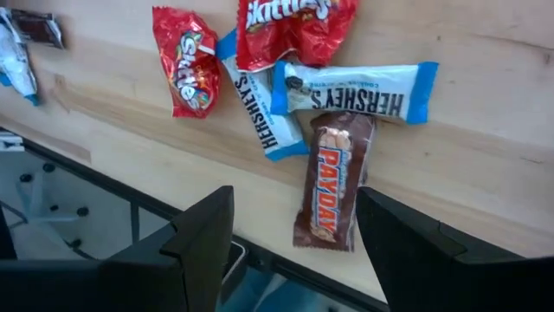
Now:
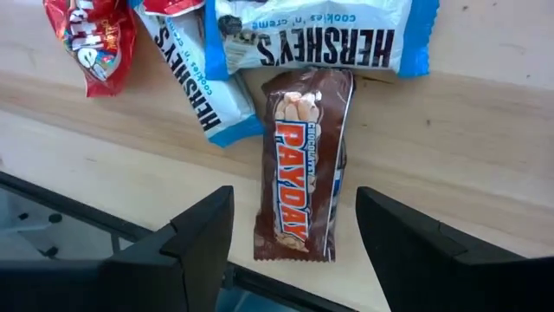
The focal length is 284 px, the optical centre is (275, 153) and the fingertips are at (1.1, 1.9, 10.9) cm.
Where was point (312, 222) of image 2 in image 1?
[339, 219]
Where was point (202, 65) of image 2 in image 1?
[268, 104]
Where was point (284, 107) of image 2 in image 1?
[326, 138]
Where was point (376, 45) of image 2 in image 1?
[391, 102]
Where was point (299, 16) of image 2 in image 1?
[342, 81]
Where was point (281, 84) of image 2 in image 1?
[324, 122]
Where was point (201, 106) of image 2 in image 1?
[264, 131]
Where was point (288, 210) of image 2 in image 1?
[323, 209]
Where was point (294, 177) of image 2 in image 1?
[329, 186]
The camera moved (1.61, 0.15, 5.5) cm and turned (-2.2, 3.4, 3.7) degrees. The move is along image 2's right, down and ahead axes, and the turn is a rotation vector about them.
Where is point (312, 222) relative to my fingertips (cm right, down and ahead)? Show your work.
Same point in image 1: (339, 219)
Lens distortion: small
With the camera's turn undone = (339, 219) rotated by (2.2, -3.4, -3.7) degrees = (325, 203)
Shift in y = 203 - 222 = -19 px
Pixels from centre = 203 - 153 = 50 px
Depth = (focal length * move down - pixels from centre * move ahead) / shift = (284 * 0.15 - 50 * 5.5) / (-19) = (42.6 - 275) / (-19) = -232.4 / (-19) = 12.2 cm
Right of the camera = (x - centre x) * depth / focal length = (312 - 275) * 12.2 / 284 = 1.6 cm
Down from the camera = (y - centre y) * depth / focal length = (222 - 153) * 12.2 / 284 = 3.0 cm
From the fingertips = (right, down, depth) - fingertips = (1.6, 3.0, 12.2) - (1.1, 1.9, 10.9) = (0.5, 1.1, 1.3) cm
Between the fingers? maybe
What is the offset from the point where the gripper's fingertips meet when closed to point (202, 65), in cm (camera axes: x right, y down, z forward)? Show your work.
Same point in image 1: (268, 104)
Lens distortion: small
With the camera's turn undone = (268, 104) rotated by (2.2, -3.4, -3.7) degrees = (247, 94)
Shift in x = 247 - 202 = 45 px
Pixels from centre = 247 - 275 = -28 px
Depth = (focal length * move right - pixels from centre * move ahead) / shift = (284 * 1.61 - (-28) * 5.5) / 45 = (457.24 - (-154)) / 45 = 611.24 / 45 = 13.6 cm
Right of the camera = (x - centre x) * depth / focal length = (202 - 275) * 13.6 / 284 = -3.5 cm
Down from the camera = (y - centre y) * depth / focal length = (65 - 153) * 13.6 / 284 = -4.2 cm
From the fingertips = (right, down, depth) - fingertips = (-3.5, -4.2, 13.6) - (1.1, 1.9, 10.9) = (-4.6, -6.1, 2.7) cm
Between the fingers? no
